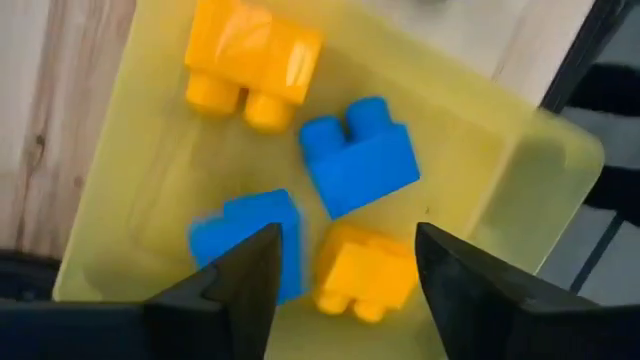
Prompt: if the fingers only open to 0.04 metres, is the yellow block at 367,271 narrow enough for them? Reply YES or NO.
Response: NO

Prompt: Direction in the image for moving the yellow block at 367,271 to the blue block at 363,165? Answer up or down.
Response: up

